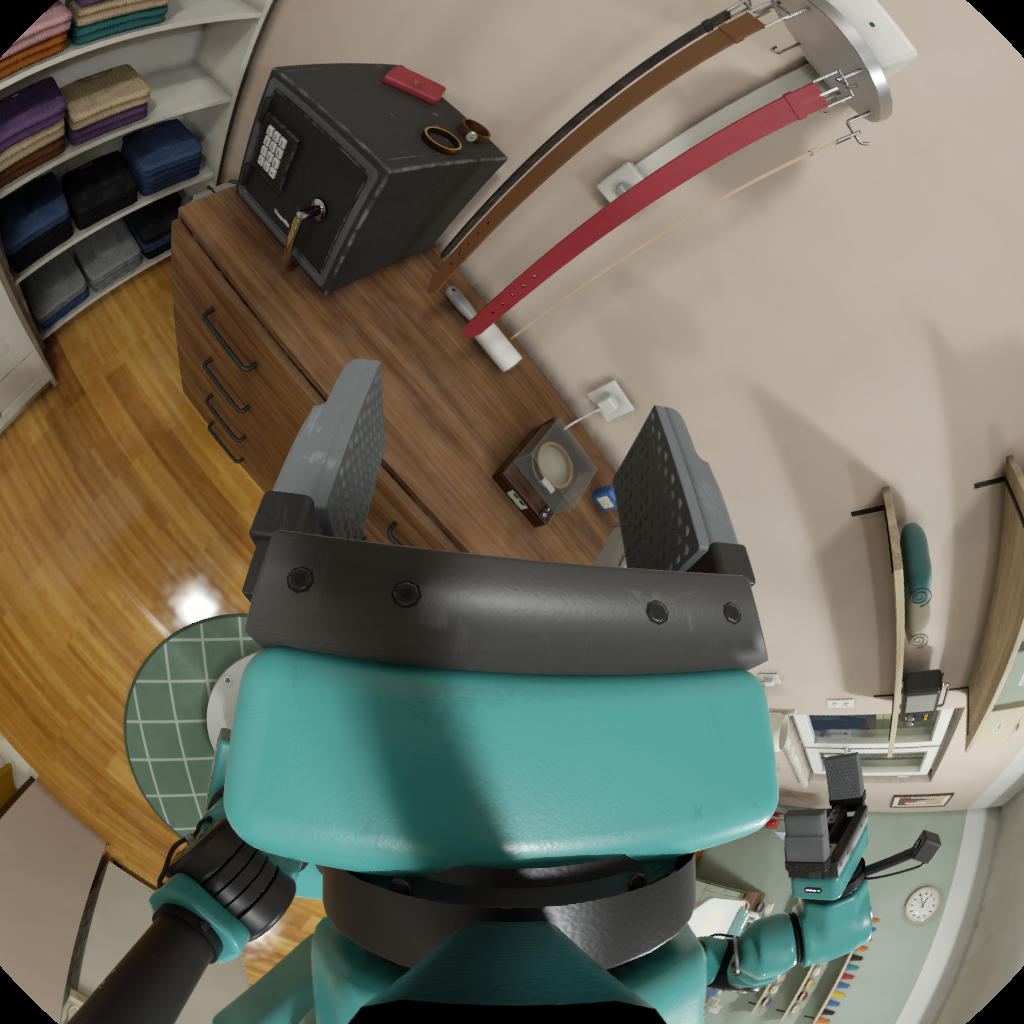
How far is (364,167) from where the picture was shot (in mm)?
398

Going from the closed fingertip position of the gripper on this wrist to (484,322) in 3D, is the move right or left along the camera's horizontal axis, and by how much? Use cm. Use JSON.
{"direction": "left", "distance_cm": 4.4}

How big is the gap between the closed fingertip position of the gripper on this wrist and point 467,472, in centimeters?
63.1

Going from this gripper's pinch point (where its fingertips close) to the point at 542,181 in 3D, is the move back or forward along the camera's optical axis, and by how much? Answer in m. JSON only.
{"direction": "forward", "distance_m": 0.264}

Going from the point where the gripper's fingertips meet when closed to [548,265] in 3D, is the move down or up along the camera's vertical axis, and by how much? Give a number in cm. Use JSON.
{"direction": "up", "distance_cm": 30.4}

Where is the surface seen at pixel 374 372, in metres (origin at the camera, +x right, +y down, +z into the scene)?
(-0.037, -0.038, 0.103)

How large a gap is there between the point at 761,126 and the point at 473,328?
51.4cm

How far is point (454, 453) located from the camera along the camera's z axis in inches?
29.24

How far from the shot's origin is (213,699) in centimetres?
98.4

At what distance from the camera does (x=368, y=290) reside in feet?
2.24

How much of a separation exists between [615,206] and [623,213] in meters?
0.01

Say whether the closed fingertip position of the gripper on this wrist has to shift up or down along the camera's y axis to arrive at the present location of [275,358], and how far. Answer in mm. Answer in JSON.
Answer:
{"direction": "up", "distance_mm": 230}

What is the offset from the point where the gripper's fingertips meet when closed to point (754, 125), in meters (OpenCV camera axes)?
(0.246, -0.364, 0.104)

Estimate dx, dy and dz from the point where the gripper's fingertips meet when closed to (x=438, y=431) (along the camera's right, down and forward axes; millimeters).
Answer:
(-133, -118, 601)

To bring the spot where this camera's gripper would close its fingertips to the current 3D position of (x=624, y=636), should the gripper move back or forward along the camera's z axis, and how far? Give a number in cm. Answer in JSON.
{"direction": "back", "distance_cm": 6.3}

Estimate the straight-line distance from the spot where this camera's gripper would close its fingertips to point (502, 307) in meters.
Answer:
0.53

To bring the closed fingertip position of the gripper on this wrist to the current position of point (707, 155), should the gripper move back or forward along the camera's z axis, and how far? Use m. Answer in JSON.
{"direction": "forward", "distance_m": 0.158}

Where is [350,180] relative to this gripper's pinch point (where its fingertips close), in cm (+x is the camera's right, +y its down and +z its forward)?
(-23.1, -44.6, 29.5)

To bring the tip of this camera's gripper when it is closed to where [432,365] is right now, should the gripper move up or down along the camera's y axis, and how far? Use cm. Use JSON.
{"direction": "up", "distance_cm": 25.3}
